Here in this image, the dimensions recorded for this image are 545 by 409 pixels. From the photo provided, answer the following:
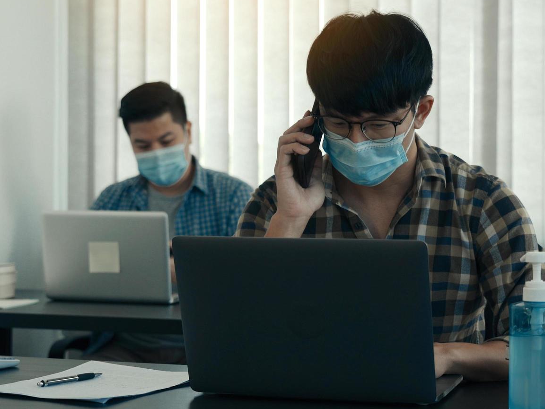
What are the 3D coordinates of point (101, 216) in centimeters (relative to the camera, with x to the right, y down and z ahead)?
(-52, 4, 232)

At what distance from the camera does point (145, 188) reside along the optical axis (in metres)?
2.88

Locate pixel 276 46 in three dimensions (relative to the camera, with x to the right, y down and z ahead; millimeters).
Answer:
(17, -676, 3292)

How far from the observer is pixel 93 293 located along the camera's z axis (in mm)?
2398

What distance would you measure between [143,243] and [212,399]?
124 centimetres

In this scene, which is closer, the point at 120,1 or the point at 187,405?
the point at 187,405

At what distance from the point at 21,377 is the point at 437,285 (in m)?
0.80

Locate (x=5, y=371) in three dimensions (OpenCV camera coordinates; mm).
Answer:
(-463, 291, 1321)

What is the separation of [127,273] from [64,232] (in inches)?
9.6

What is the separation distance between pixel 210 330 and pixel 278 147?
61 centimetres

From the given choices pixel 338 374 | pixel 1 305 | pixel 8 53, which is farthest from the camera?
pixel 8 53

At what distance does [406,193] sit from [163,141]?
52.5 inches

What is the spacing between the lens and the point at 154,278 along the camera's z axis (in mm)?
2314

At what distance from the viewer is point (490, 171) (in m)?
3.11

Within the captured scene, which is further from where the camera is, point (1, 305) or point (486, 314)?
point (1, 305)

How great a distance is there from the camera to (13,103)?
3.01m

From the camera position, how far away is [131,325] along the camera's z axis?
2.08 m

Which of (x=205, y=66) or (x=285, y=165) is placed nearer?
(x=285, y=165)

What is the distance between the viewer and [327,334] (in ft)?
3.29

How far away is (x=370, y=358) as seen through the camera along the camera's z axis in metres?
1.00

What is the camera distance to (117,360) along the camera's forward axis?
2.50 m

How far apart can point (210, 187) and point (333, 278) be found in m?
1.88

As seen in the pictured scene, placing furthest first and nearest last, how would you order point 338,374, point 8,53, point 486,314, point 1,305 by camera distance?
point 8,53, point 1,305, point 486,314, point 338,374
